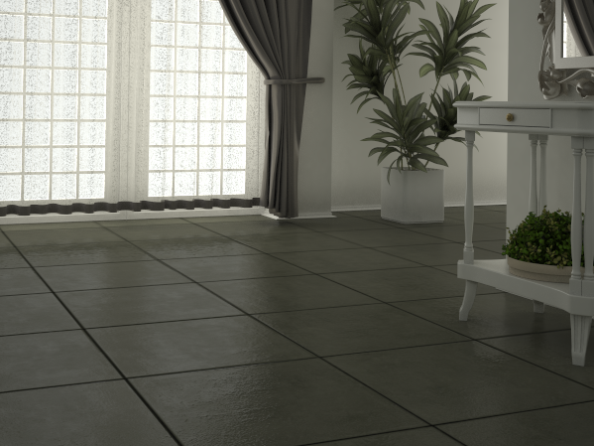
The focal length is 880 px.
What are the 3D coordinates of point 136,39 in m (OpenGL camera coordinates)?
(-1.02, 1.16, -5.43)

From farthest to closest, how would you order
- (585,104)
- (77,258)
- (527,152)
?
(77,258) > (527,152) > (585,104)

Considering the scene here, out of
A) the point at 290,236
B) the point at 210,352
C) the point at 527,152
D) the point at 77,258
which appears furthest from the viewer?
the point at 290,236

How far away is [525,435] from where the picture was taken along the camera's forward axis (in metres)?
2.21

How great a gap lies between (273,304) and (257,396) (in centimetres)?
109

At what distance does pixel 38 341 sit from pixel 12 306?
525 millimetres

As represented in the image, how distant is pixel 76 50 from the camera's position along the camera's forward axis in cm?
521

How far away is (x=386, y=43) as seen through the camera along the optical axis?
19.1 ft

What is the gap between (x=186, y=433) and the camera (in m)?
2.16

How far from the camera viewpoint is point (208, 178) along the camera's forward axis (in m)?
5.68

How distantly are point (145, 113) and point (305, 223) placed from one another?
50.2 inches

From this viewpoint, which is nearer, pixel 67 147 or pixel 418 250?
pixel 418 250

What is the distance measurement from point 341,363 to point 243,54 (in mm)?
3407

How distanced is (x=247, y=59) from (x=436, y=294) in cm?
257

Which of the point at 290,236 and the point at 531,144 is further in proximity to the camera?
the point at 290,236

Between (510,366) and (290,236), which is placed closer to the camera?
(510,366)

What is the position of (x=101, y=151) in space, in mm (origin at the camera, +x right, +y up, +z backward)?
(-1226, 444, -5451)

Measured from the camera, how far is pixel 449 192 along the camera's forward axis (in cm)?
698

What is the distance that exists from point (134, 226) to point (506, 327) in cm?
291

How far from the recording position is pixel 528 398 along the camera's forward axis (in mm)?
2482

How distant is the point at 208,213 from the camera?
6.08 meters

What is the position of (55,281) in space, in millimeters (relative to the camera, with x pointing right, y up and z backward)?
(-1051, -252, -3843)

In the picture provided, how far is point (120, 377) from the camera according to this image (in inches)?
101
